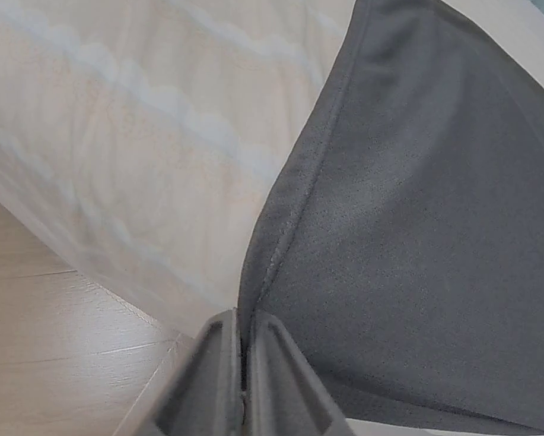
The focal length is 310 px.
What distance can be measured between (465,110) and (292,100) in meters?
0.159

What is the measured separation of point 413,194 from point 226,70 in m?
0.127

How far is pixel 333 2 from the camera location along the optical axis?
0.231 meters

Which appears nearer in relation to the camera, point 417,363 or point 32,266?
point 417,363

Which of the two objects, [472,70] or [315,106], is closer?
[315,106]

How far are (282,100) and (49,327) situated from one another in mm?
509

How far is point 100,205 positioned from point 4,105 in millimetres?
80

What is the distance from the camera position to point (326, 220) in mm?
144

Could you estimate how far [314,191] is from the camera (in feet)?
0.480

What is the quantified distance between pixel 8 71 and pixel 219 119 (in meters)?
0.124

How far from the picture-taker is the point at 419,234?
0.160 meters

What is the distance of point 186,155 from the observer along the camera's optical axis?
5.56 inches

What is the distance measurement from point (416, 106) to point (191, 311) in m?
0.199

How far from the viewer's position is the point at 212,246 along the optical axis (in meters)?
0.145

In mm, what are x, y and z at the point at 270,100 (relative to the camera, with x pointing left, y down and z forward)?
(0, -66, 165)

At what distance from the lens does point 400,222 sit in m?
0.158

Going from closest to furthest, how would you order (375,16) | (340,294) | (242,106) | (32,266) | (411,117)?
1. (340,294)
2. (242,106)
3. (411,117)
4. (375,16)
5. (32,266)

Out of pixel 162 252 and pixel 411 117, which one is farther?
pixel 411 117

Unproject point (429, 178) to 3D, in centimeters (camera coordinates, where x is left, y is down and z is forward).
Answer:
(-9.5, -2.1, 17.6)

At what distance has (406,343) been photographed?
141 mm

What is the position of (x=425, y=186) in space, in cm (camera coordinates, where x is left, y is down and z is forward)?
(-9.0, -1.6, 17.3)

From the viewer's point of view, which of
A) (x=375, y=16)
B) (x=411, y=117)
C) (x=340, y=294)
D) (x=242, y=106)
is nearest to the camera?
(x=340, y=294)

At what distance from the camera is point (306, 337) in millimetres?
129
